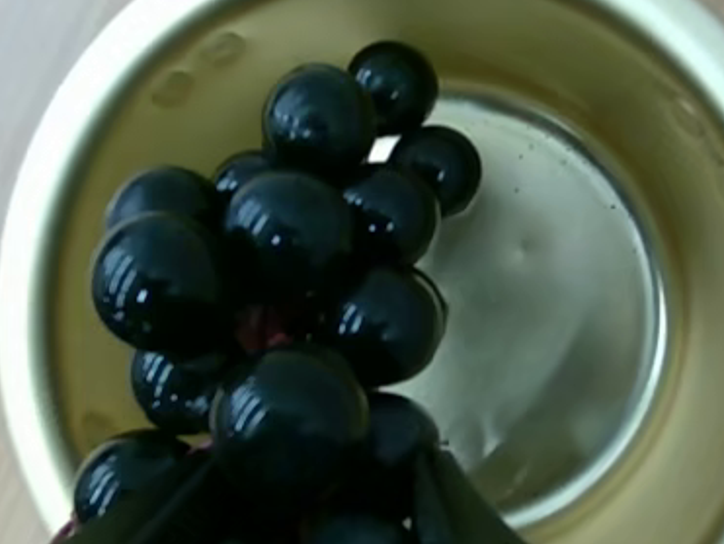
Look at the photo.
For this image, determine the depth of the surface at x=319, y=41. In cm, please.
17.3 cm

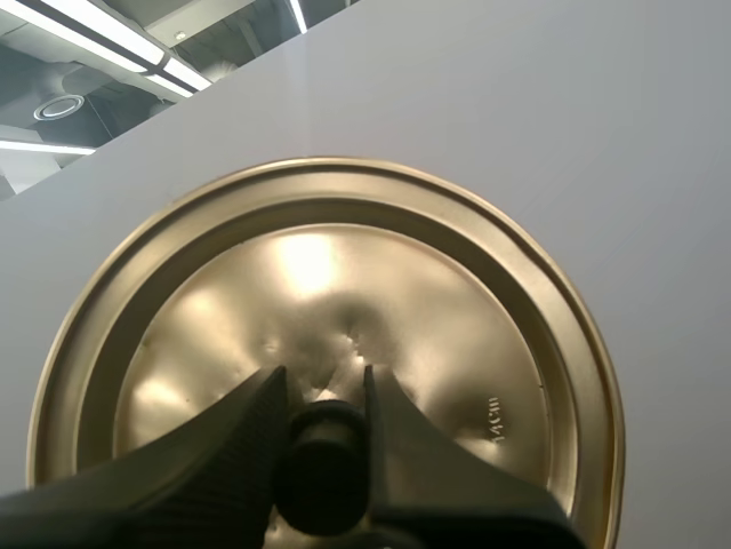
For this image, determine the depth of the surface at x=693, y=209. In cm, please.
24.8 cm

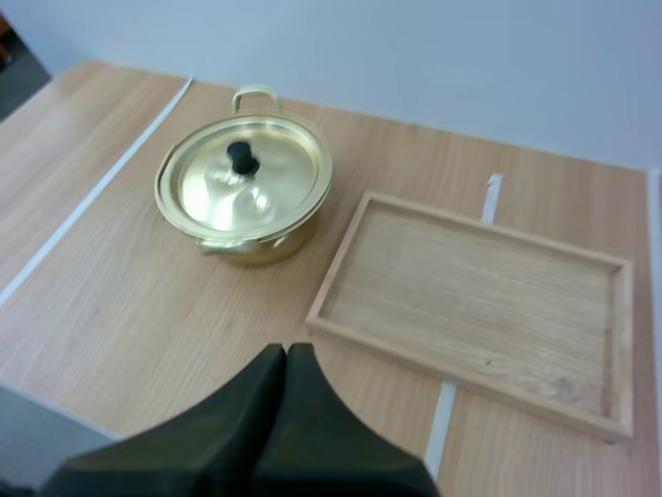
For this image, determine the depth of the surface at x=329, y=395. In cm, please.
8.5 cm

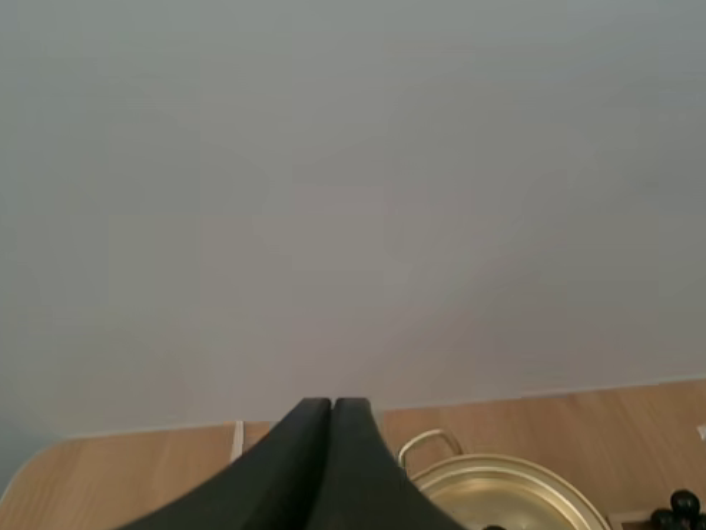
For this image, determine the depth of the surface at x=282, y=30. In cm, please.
33.3 cm

